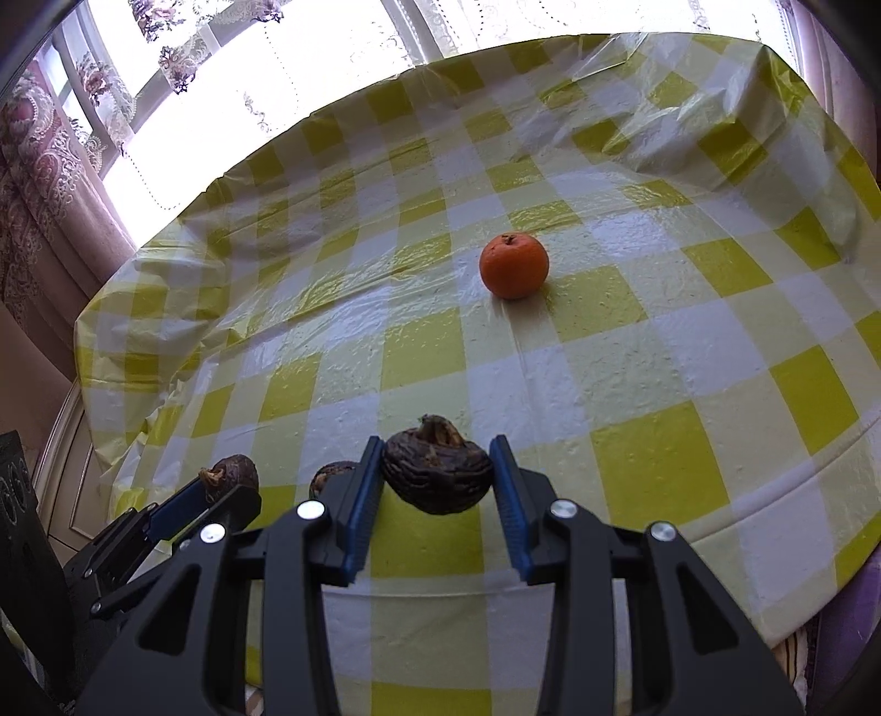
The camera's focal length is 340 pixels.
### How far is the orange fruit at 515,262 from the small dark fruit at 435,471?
140 millimetres

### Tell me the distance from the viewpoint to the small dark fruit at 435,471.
102 millimetres

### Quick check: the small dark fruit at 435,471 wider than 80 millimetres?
no

